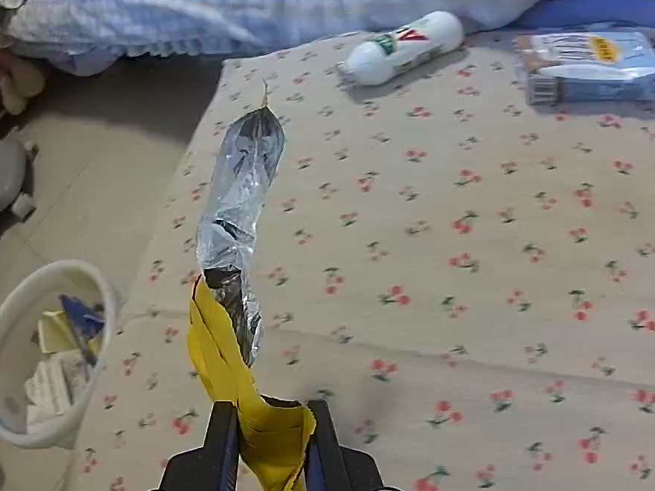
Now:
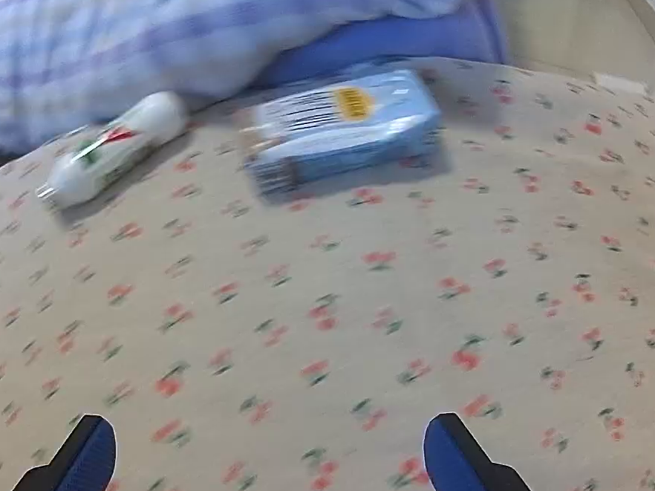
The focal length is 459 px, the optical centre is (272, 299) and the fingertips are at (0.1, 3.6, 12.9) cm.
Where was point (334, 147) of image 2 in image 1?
[593, 77]
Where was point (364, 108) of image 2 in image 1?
[612, 54]
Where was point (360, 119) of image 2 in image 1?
[610, 62]
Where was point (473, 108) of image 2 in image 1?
out of view
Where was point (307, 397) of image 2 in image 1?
[572, 251]
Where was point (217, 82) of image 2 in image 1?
[490, 13]
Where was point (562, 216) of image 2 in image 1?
out of view
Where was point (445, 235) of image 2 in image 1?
out of view
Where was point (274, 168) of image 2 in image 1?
[548, 83]
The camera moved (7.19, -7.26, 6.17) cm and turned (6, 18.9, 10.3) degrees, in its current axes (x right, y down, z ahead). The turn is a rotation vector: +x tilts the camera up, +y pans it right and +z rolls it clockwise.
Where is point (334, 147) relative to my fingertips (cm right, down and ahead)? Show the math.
Match in image 1: (593, 77)
Lens distortion: too large to triangulate
Depth ≈ 25.1 cm
Right of the camera ≈ 3.6 cm
Down from the camera ≈ -8.7 cm
From the fingertips = (right, down, depth) − fingertips = (3.6, -8.7, 25.1) − (0.1, 3.6, 12.9) = (3.5, -12.3, 12.2) cm
Between the fingers? no
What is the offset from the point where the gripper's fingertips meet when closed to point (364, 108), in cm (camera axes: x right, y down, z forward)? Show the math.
Match in image 1: (612, 54)
Lens distortion: too large to triangulate
Depth ≈ 25.5 cm
Right of the camera ≈ 5.5 cm
Down from the camera ≈ -11.5 cm
From the fingertips = (right, down, depth) − fingertips = (5.5, -11.5, 25.5) − (0.1, 3.6, 12.9) = (5.4, -15.1, 12.6) cm
Between the fingers? no
